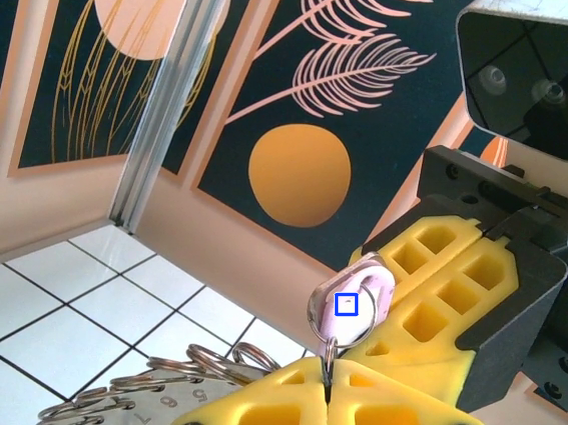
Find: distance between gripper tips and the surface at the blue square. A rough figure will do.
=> 2 cm
